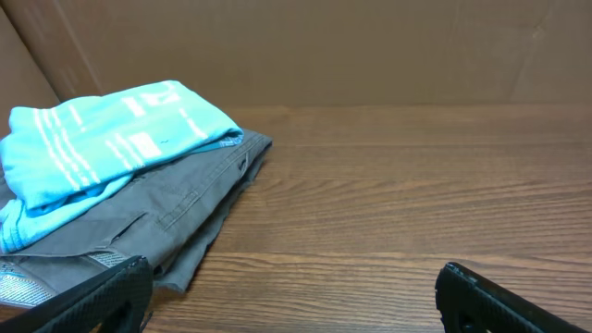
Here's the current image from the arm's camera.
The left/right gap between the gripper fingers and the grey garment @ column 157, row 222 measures 11 cm left.
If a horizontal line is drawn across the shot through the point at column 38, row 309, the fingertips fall above it.
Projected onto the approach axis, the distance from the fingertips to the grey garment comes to 13 cm.
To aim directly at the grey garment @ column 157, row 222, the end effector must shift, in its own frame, down.
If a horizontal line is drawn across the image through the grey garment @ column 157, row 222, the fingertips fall below it.
